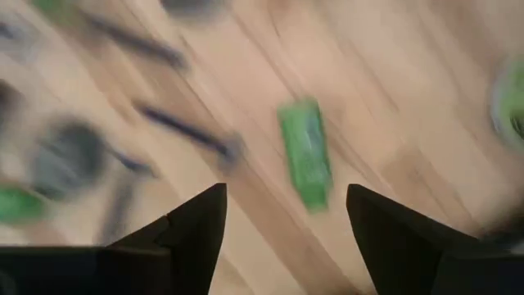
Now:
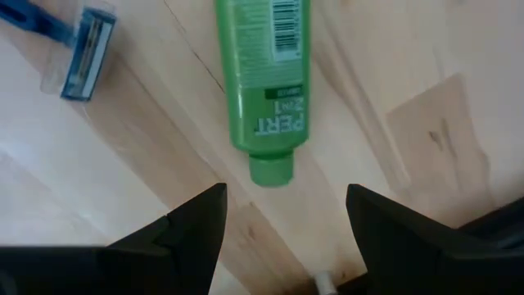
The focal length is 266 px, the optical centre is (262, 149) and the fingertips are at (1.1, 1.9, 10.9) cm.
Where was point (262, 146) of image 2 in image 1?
[308, 186]
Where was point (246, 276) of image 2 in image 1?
[307, 284]
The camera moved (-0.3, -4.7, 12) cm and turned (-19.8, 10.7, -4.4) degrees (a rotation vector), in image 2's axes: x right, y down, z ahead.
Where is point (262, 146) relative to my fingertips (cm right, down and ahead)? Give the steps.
Match in image 1: (308, 186)
Lens distortion: small
Corrected for the turn = (308, 186) rotated by (19.8, -10.7, 4.4) degrees = (258, 95)
Parallax in y = 95 - 146 = -51 px
Pixels from centre = 95 - 149 = -54 px
Depth = (focal length · move down - pixels from centre · move ahead) / parallax = (266 · (-4.7) - (-54) · 12) / (-51) = (-1250.2 - (-648)) / (-51) = -602.2 / (-51) = 11.8 cm
Right of the camera = (x - centre x) · depth / focal length = (262 - 262) · 11.8 / 266 = 0.0 cm
Down from the camera = (y - centre y) · depth / focal length = (146 - 149) · 11.8 / 266 = -0.1 cm
From the fingertips = (right, down, depth) - fingertips = (0.0, -0.1, 11.8) - (1.1, 1.9, 10.9) = (-1.1, -2.0, 0.9) cm
Between the fingers? no
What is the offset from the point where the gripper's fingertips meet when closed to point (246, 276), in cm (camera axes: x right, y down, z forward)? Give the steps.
Match in image 1: (307, 284)
Lens distortion: small
Corrected for the turn = (307, 284) rotated by (19.8, -10.7, 4.4) degrees = (249, 182)
Parallax in y = 182 - 276 = -94 px
Pixels from centre = 182 - 149 = 33 px
Depth = (focal length · move down - pixels from centre · move ahead) / parallax = (266 · (-4.7) - 33 · 12) / (-94) = (-1250.2 - 396) / (-94) = -1646.2 / (-94) = 17.5 cm
Right of the camera = (x - centre x) · depth / focal length = (246 - 262) · 17.5 / 266 = -1.1 cm
Down from the camera = (y - centre y) · depth / focal length = (276 - 149) · 17.5 / 266 = 8.4 cm
From the fingertips = (right, down, depth) - fingertips = (-1.1, 8.4, 17.5) - (1.1, 1.9, 10.9) = (-2.2, 6.5, 6.6) cm
Between the fingers? no
